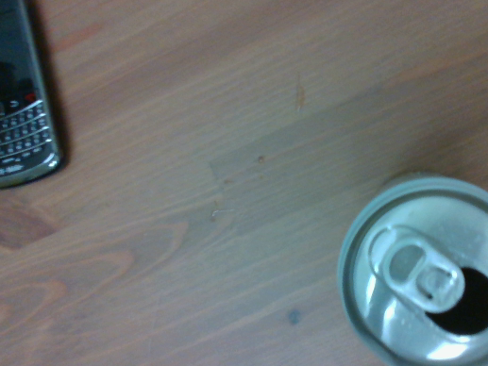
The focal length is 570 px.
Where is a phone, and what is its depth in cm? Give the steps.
Location: (30, 150)
Opposite edges: (31, 20), (31, 180)
Span in pixels = 180 - 20 = 160 px
Physical span ≈ 9.2 cm
Depth = focal length · physical span / span in pixels = 570 · 9.2 / 160 = 32.8 cm
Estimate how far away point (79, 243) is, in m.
0.33
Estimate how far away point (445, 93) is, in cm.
29.6
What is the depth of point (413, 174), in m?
0.30
